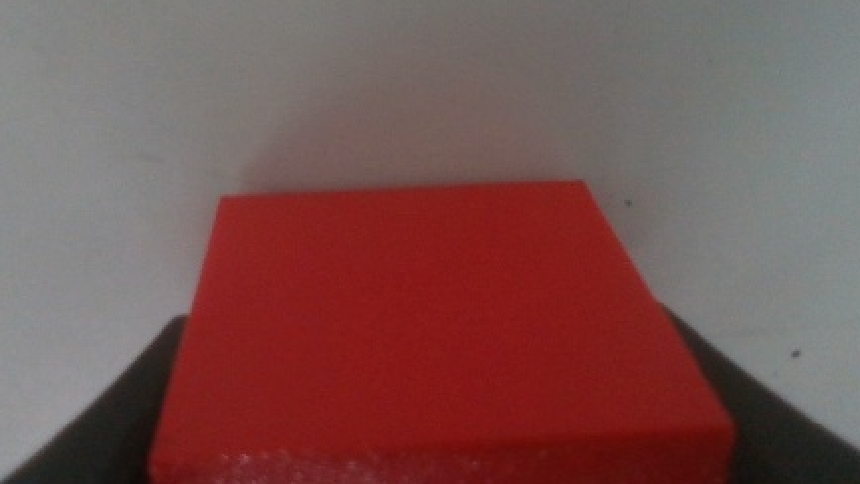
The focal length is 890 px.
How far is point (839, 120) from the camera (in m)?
0.12
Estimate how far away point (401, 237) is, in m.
0.10
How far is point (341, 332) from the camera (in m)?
0.09
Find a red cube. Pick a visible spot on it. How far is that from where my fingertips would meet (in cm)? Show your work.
Where the fingertips would meet: pixel (434, 372), depth ≈ 11.9 cm
Red cube: pixel (432, 362), depth ≈ 8.5 cm
Forward = object depth − fingertip depth = 8.5 − 11.9 = -3.4 cm
Right of the fingertips ≈ -0.1 cm
Down from the fingertips ≈ -0.9 cm
Distance = √(forward² + right² + down²) = √((-3.4)² + (-0.1)² + (-0.9)²) = 3.5 cm
